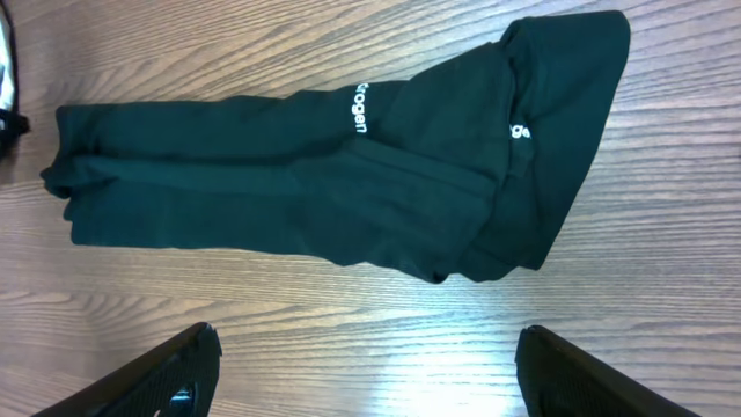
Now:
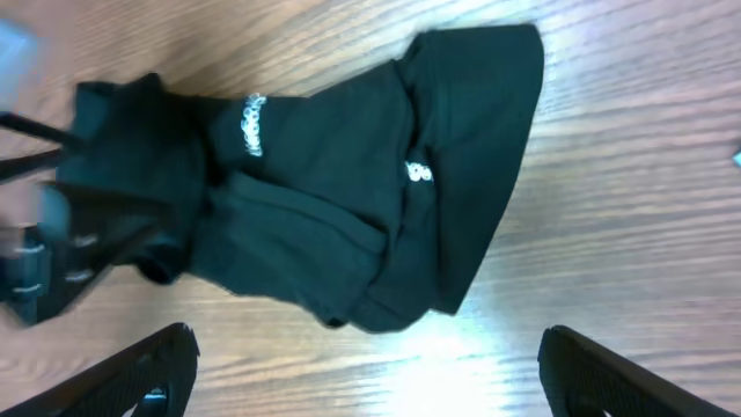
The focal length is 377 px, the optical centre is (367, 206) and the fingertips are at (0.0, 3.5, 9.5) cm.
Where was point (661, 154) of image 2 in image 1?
[680, 150]
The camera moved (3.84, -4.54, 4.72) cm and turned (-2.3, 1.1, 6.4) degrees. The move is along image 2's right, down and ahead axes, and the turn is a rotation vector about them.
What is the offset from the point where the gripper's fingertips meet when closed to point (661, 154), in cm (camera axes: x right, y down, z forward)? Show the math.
Match in image 1: (680, 150)
Lens distortion: small
With the camera's turn undone = (680, 150) rotated by (2.3, -1.1, -6.4) degrees = (662, 101)
Disparity in y = 101 − 154 = -53 px
Pixels from centre = 101 − 206 = -105 px
Depth = (focal length × move down − pixels from centre × move ahead) / disparity = (377 × (-4.54) − (-105) × 4.72) / (-53) = (-1711.58 − (-495.6)) / (-53) = -1215.98 / (-53) = 22.9 cm
Right of the camera ≈ 18.2 cm
Down from the camera ≈ -3.2 cm
Offset = (right, down, depth) − fingertips = (18.2, -3.2, 22.9) − (0.0, 3.5, 9.5) = (18.2, -6.7, 13.4) cm
Is that point where the fingertips would close? no
